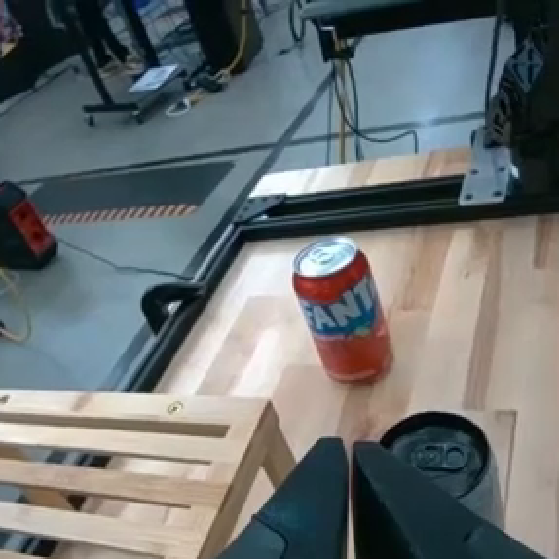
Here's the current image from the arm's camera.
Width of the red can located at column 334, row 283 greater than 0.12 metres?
No
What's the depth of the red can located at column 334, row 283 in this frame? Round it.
It's roughly 0.50 metres from the lens.
